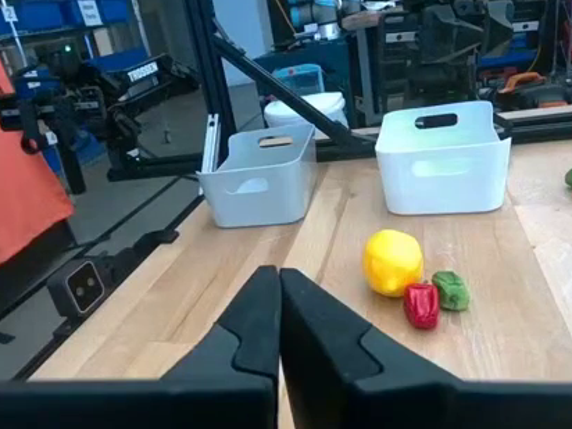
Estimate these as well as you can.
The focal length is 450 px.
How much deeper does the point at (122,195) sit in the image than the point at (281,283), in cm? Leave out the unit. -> 343.7
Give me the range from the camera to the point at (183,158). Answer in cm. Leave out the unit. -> 89.0
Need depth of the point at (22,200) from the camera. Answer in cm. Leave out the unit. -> 236.8
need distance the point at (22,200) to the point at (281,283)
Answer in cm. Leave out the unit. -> 271.1
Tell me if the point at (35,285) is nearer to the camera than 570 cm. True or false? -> true
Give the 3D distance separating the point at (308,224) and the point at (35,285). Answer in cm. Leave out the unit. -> 246.1
